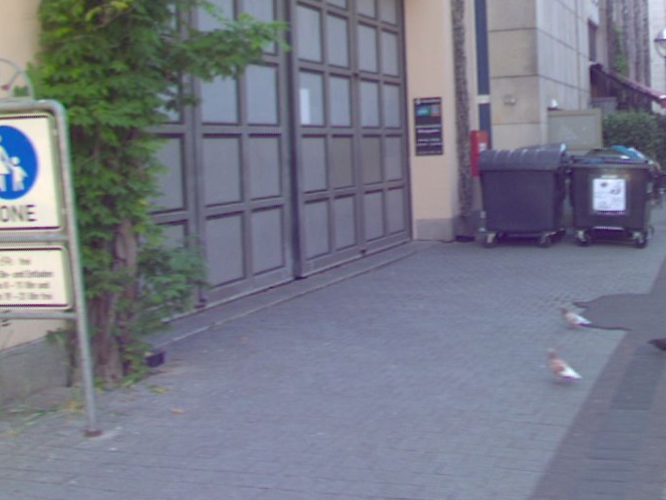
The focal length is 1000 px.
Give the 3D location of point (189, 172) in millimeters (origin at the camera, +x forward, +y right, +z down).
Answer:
(9683, -1317, -727)

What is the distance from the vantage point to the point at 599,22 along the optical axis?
26.4 metres

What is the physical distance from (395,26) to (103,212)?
31.3 ft

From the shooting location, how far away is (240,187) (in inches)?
422

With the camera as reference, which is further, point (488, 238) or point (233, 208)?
point (488, 238)

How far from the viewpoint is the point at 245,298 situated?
1064 cm

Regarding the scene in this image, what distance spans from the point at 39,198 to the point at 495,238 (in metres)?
10.2

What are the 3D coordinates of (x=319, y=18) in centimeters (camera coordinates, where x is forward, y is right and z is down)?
(1268, -16, -286)

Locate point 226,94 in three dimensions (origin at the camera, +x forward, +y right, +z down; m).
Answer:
(10.36, -1.06, -1.54)

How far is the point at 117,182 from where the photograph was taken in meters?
6.99

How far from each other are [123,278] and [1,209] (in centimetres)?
160

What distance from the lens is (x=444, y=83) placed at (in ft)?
51.0

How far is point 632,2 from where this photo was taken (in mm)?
34786

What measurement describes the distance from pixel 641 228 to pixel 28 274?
418 inches

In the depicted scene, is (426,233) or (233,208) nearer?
(233,208)

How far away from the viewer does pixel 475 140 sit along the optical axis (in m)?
16.1

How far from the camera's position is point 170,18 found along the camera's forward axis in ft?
23.1

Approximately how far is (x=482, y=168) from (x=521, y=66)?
3172mm

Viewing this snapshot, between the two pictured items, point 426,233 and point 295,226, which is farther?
point 426,233

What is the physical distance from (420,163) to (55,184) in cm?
1096

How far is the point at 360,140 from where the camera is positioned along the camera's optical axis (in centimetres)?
1399

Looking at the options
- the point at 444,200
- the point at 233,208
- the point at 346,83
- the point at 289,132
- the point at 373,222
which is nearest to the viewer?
the point at 233,208

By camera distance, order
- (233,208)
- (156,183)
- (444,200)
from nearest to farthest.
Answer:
(156,183) → (233,208) → (444,200)
